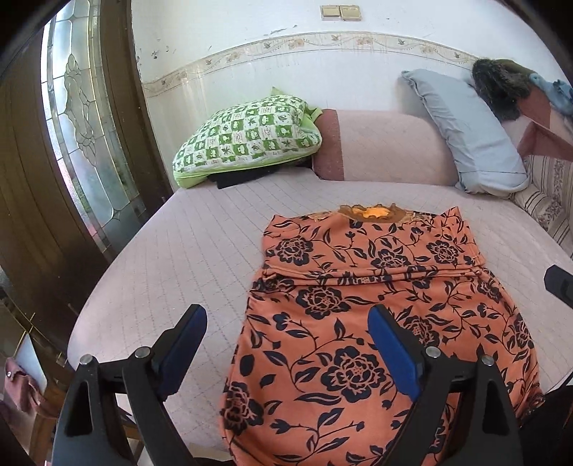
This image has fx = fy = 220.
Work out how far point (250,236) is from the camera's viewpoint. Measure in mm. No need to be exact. 464 mm
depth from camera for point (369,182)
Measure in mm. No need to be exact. 624 mm
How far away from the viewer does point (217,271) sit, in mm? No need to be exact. 387 mm
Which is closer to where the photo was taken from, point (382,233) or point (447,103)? point (382,233)
